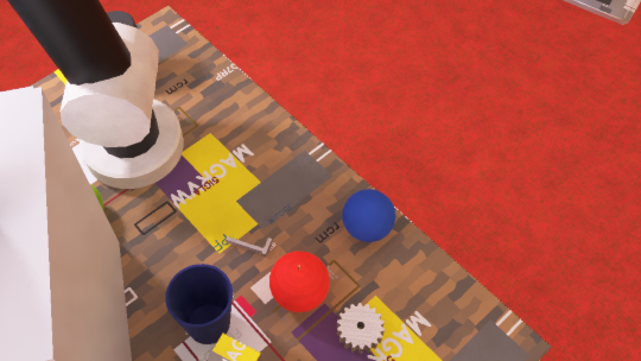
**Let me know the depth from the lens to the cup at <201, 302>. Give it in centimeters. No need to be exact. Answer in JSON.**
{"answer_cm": 81}

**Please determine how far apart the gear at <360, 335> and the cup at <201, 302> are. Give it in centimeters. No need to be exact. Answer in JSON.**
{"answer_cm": 19}

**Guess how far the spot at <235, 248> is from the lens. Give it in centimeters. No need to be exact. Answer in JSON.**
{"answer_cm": 86}

